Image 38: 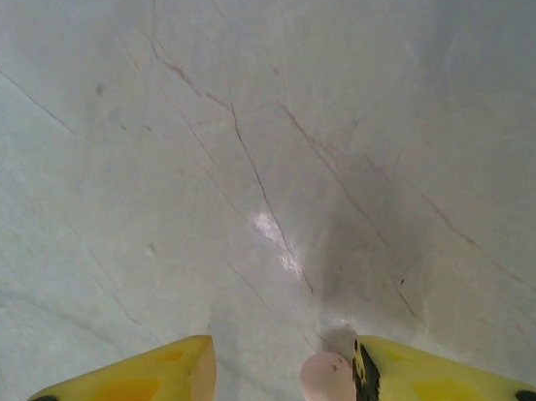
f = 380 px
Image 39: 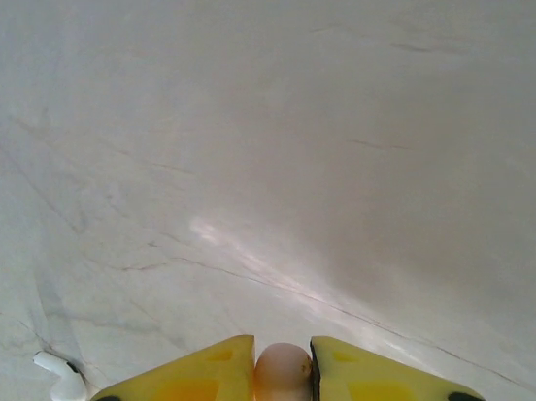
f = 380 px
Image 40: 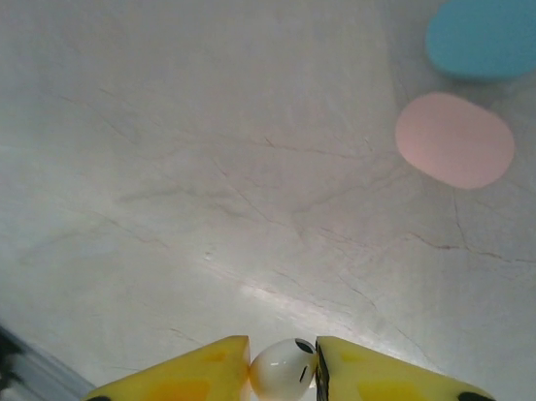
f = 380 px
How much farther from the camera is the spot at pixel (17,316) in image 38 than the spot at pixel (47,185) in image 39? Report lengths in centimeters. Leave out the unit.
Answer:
2.7
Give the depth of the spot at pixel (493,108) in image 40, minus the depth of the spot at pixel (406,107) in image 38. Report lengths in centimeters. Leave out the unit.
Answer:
11.4
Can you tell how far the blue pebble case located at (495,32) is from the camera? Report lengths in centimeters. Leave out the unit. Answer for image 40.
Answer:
18.3
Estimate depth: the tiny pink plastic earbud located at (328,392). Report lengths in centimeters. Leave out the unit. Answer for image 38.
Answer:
10.0
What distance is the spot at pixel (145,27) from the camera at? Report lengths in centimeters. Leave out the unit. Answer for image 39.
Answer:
12.8
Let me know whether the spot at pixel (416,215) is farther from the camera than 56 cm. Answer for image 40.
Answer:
no
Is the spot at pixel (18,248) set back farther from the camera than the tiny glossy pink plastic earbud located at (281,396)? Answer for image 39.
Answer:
yes
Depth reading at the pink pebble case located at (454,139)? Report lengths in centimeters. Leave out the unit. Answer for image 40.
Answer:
19.3
